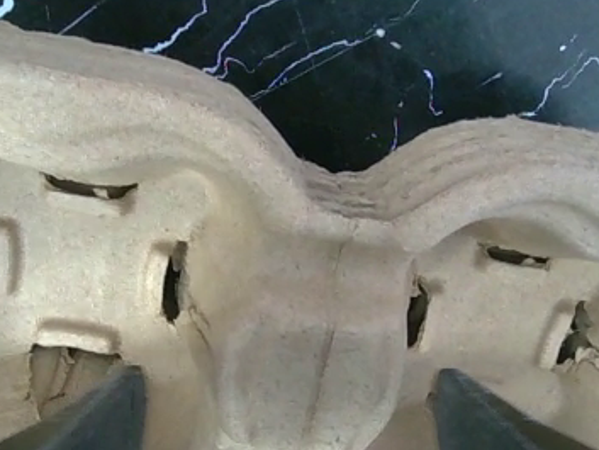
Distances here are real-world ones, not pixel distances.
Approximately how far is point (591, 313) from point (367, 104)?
0.084 m

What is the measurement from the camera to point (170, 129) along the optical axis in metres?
0.112

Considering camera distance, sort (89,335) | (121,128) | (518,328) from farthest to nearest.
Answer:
(518,328) > (89,335) > (121,128)

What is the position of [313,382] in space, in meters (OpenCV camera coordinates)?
(0.003, 0.032, 0.132)

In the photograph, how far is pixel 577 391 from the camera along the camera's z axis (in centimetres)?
17.6

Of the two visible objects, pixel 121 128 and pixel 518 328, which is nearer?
pixel 121 128

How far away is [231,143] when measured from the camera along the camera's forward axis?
113mm

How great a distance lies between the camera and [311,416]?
0.135 m

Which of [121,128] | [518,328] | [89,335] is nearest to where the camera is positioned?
[121,128]

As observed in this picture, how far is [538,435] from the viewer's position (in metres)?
0.096

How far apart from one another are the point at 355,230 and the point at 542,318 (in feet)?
0.273

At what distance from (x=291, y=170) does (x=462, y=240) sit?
6.4 cm

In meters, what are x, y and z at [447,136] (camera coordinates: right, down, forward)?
(0.030, -0.018, 0.138)

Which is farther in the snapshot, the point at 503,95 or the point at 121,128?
the point at 503,95

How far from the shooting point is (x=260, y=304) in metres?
0.128

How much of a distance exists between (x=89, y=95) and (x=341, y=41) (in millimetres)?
89

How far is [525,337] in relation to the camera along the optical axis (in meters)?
0.181

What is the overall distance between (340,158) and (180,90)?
0.086m

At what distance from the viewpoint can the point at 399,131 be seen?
0.627 feet

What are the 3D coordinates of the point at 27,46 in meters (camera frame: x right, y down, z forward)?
(-0.046, -0.030, 0.114)

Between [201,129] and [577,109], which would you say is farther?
[577,109]

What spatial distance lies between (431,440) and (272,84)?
0.102 meters

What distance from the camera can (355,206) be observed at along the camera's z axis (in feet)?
0.415
